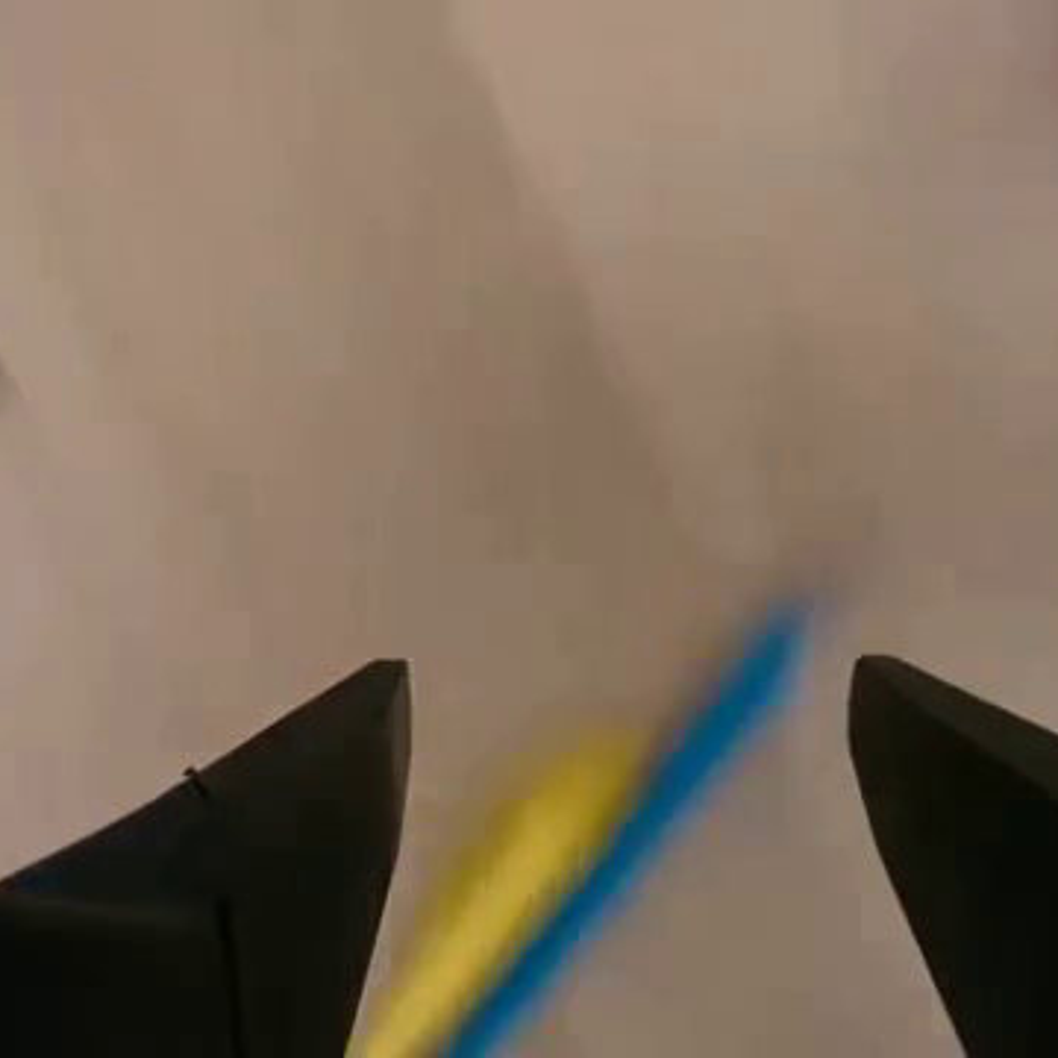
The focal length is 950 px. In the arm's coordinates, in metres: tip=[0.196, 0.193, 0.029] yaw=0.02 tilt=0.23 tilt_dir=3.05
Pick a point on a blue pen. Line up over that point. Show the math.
Blue pen: pixel (756, 680)
Spot straight below the gripper: (663, 578)
Gap right in the image ~ 0.016 m
Gap up in the image ~ -0.015 m
Image right, in the arm's axes = (cos(yaw), sin(yaw)) = (cos(0.02), sin(0.02)) = (1.000, 0.020)
Image up, in the arm's axes = (-sin(yaw), cos(yaw)) = (-0.020, 1.000)
Move = gap right * image right + gap up * image up = 0.016 * (1.000, 0.020) + (-0.015) * (-0.020, 1.000) = (0.016, -0.015) m
Target = tip + move = (0.196, 0.193) + (0.016, -0.015) = (0.212, 0.178) m
Distance to move = sqrt(0.016**2 + (-0.015)**2) = 0.022 m
Already lined up (within 0.02 m)? 0.022 >= 0.02, so no
